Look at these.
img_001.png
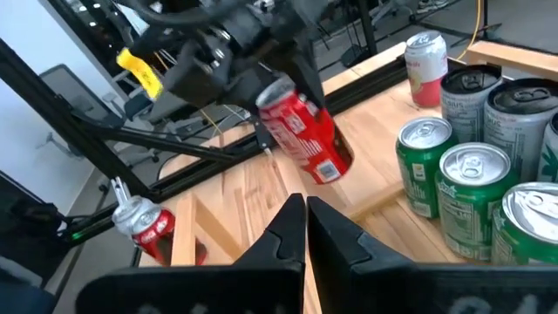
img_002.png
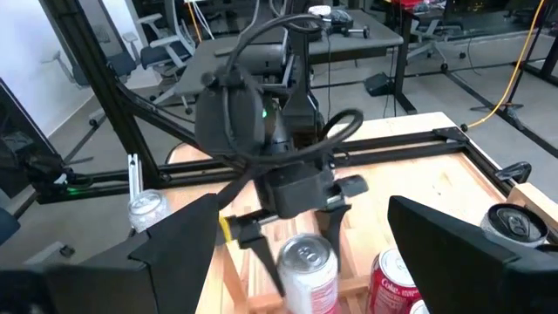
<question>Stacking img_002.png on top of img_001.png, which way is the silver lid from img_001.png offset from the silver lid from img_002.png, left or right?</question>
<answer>right</answer>
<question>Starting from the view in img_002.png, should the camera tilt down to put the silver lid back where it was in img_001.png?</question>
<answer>yes</answer>
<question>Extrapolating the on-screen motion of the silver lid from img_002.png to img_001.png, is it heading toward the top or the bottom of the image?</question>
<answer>the top</answer>
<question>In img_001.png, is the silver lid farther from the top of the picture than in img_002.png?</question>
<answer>no</answer>
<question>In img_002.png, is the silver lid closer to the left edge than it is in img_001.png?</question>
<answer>yes</answer>
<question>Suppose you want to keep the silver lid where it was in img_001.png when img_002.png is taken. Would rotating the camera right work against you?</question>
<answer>yes</answer>
